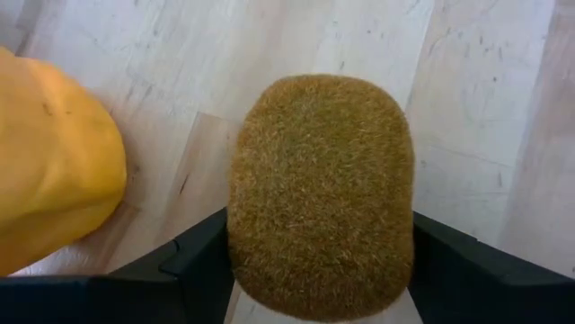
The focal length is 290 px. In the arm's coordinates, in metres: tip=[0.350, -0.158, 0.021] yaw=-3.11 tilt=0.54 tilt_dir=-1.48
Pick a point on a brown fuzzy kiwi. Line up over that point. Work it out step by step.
Brown fuzzy kiwi: pixel (319, 193)
Going straight down, the gripper lands at: (317, 215)
Error right in the picture ≈ -0.001 m
Error up in the picture ≈ 0.005 m
Picture right, in the arm's axes = (cos(yaw), sin(yaw)) = (cos(-3.11), sin(-3.11)) = (-1.000, -0.032)
Picture up, in the arm's axes = (-sin(yaw), cos(yaw)) = (0.032, -1.000)
Move = error right × picture right + error up × picture up = -0.001 × (-1.000, -0.032) + 0.005 × (0.032, -1.000) = (0.001, -0.005) m
New position = tip + move = (0.350, -0.158) + (0.001, -0.005) = (0.351, -0.163) m
Distance to move = √(0.001² + (-0.005)²) = 0.005 m
Lined up to begin with (within 0.02 m)? 0.005 < 0.02, so yes
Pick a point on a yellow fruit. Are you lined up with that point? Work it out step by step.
Yellow fruit: pixel (49, 166)
Going straight down, the gripper lands at: (317, 215)
Error right in the picture ≈ -0.079 m
Error up in the picture ≈ 0.013 m
Picture right, in the arm's axes = (cos(yaw), sin(yaw)) = (cos(-3.11), sin(-3.11)) = (-1.000, -0.032)
Picture up, in the arm's axes = (-sin(yaw), cos(yaw)) = (0.032, -1.000)
Move = error right × picture right + error up × picture up = -0.079 × (-1.000, -0.032) + 0.013 × (0.032, -1.000) = (0.079, -0.010) m
New position = tip + move = (0.350, -0.158) + (0.079, -0.010) = (0.429, -0.168) m
Distance to move = √(0.079² + (-0.010)²) = 0.080 m
Lined up (within 0.02 m)? 0.080 ≥ 0.02, so no
